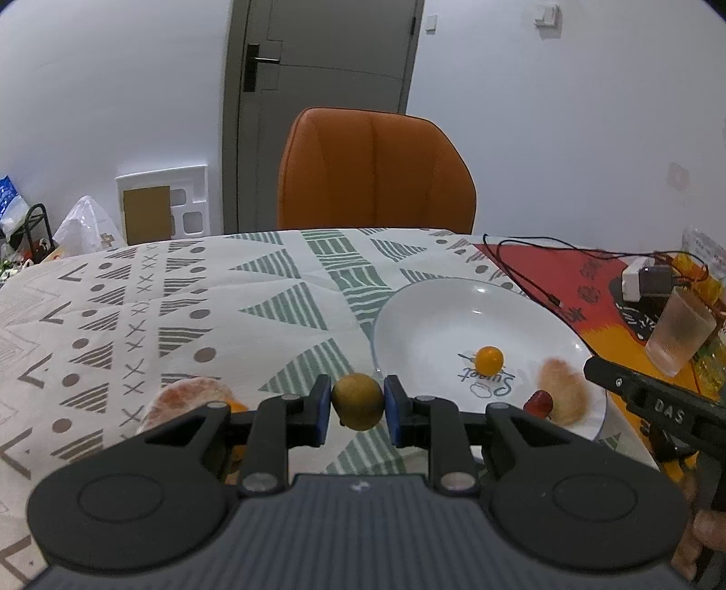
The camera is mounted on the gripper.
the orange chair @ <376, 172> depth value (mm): 712
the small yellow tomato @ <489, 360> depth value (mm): 259
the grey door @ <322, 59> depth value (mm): 1235
